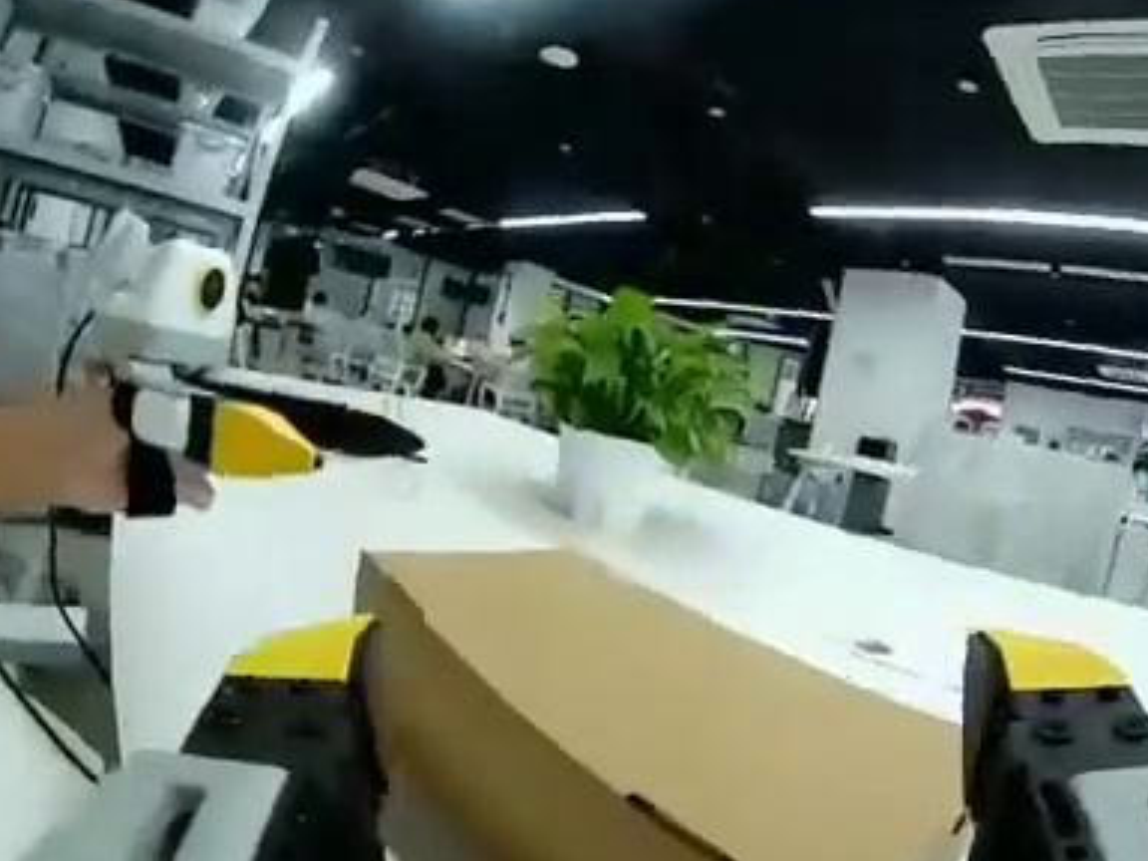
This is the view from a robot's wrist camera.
Lengthwise, the green plant seen at (623, 372) comes in at around 33 centimetres.
The physical width of the green plant seen at (623, 372) comes out to 18 centimetres.
